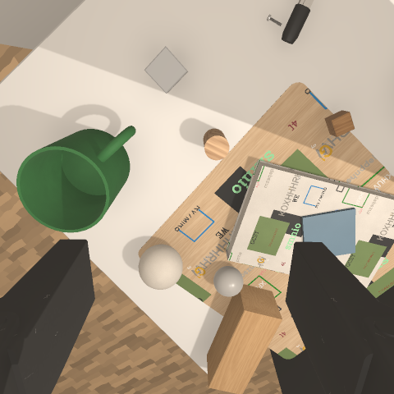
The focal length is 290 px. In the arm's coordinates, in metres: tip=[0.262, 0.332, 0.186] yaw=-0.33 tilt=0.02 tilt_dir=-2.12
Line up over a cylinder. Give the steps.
Cylinder: pixel (215, 144)
Going straight down, the gripper lands at: (192, 133)
Error right in the image ≈ 0.024 m
Error up in the image ≈ -0.005 m
Image right, in the arm's axes = (cos(yaw), sin(yaw)) = (cos(-0.33), sin(-0.33)) = (0.946, -0.324)
Image up, in the arm's axes = (-sin(yaw), cos(yaw)) = (0.324, 0.946)
Move = error right × image right + error up × image up = 0.024 × (0.946, -0.324) + (-0.005) × (0.324, 0.946) = (0.021, -0.013) m
Target = tip + move = (0.262, 0.332) + (0.021, -0.013) = (0.283, 0.319) m
Length of the move = √(0.021² + (-0.013)²) = 0.025 m
Already lined up (within 0.02 m)? 0.025 ≥ 0.02, so no
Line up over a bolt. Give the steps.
Bolt: pixel (273, 20)
Going straight down, the gripper lands at: (192, 133)
Error right in the image ≈ 0.080 m
Error up in the image ≈ 0.113 m
Image right, in the arm's axes = (cos(yaw), sin(yaw)) = (cos(-0.33), sin(-0.33)) = (0.946, -0.324)
Image up, in the arm's axes = (-sin(yaw), cos(yaw)) = (0.324, 0.946)
Move = error right × image right + error up × image up = 0.080 × (0.946, -0.324) + 0.113 × (0.324, 0.946) = (0.112, 0.081) m
Target = tip + move = (0.262, 0.332) + (0.112, 0.081) = (0.374, 0.413) m
Length of the move = √(0.112² + 0.081²) = 0.138 m
Already lined up (within 0.02 m)? 0.138 ≥ 0.02, so no
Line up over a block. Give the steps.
Block: pixel (166, 70)
Going straight down, the gripper lands at: (192, 133)
Error right in the image ≈ -0.027 m
Error up in the image ≈ 0.066 m
Image right, in the arm's axes = (cos(yaw), sin(yaw)) = (cos(-0.33), sin(-0.33)) = (0.946, -0.324)
Image up, in the arm's axes = (-sin(yaw), cos(yaw)) = (0.324, 0.946)
Move = error right × image right + error up × image up = -0.027 × (0.946, -0.324) + 0.066 × (0.324, 0.946) = (-0.004, 0.071) m
Target = tip + move = (0.262, 0.332) + (-0.004, 0.071) = (0.258, 0.403) m
Length of the move = √((-0.004)² + 0.071²) = 0.071 m
Already lined up (within 0.02 m)? 0.071 ≥ 0.02, so no
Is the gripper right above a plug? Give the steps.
Plug: pixel (296, 20)
Going straight down, the gripper lands at: (192, 133)
Error right in the image ≈ 0.100 m
Error up in the image ≈ 0.112 m
Image right, in the arm's axes = (cos(yaw), sin(yaw)) = (cos(-0.33), sin(-0.33)) = (0.946, -0.324)
Image up, in the arm's axes = (-sin(yaw), cos(yaw)) = (0.324, 0.946)
Move = error right × image right + error up × image up = 0.100 × (0.946, -0.324) + 0.112 × (0.324, 0.946) = (0.131, 0.074) m
Target = tip + move = (0.262, 0.332) + (0.131, 0.074) = (0.393, 0.406) m
Length of the move = √(0.131² + 0.074²) = 0.150 m
Lined up (within 0.02 m)? 0.150 ≥ 0.02, so no
